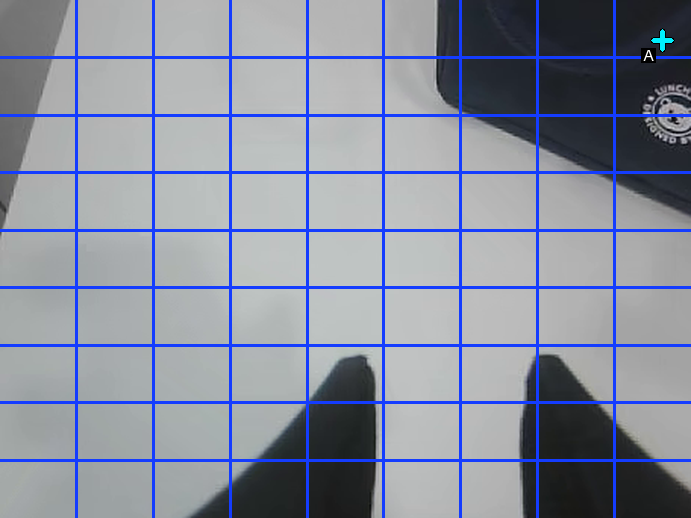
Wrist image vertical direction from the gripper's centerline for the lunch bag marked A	Up.
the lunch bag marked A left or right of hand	Right.
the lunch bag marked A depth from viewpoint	347 millimetres.
